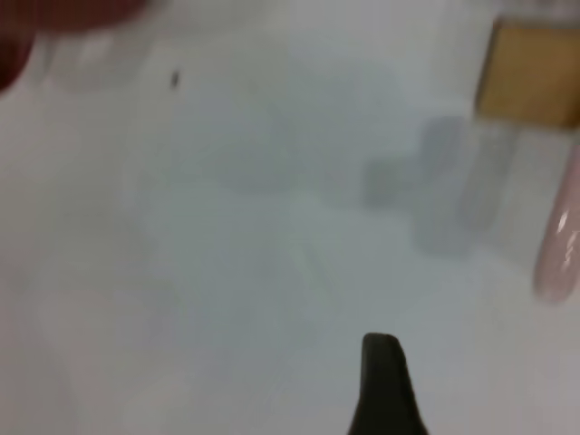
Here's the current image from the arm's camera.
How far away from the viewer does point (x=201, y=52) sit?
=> 9.6in
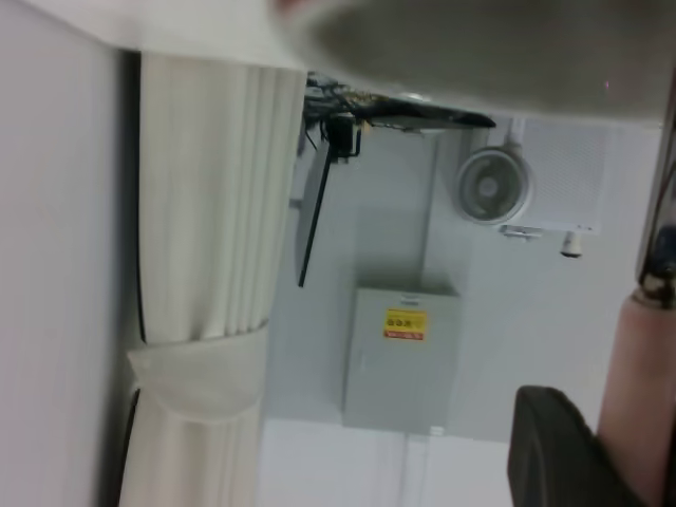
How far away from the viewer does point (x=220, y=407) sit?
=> 30.7in
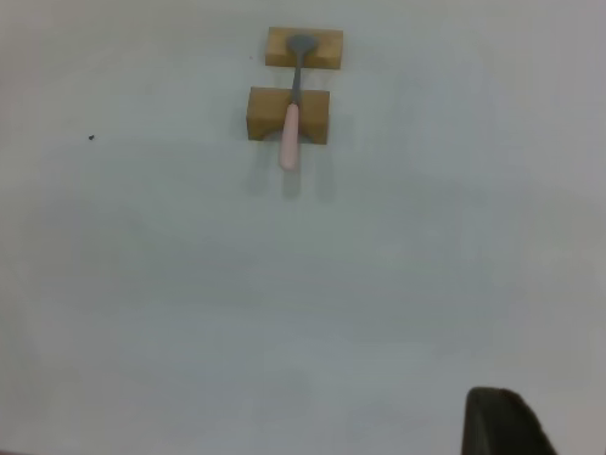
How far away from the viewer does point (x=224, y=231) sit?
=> 20.8in
